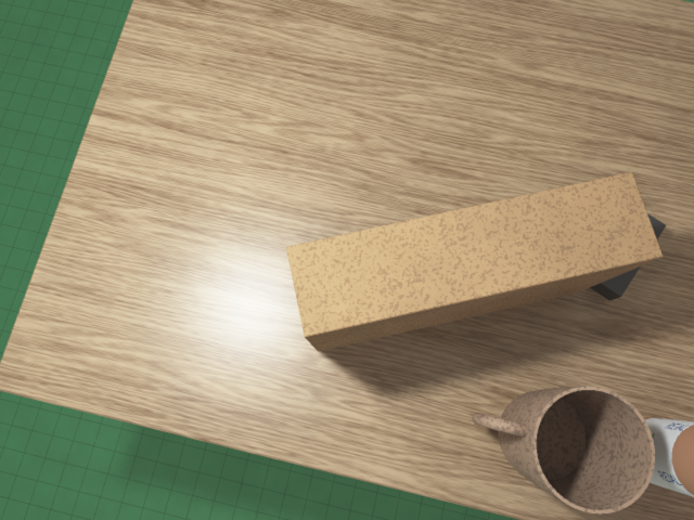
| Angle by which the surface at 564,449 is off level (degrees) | 0 deg |
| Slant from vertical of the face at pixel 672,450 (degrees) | 0 deg |
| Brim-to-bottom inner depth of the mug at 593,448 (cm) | 10.6 centimetres |
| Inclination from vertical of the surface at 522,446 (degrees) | 1 deg |
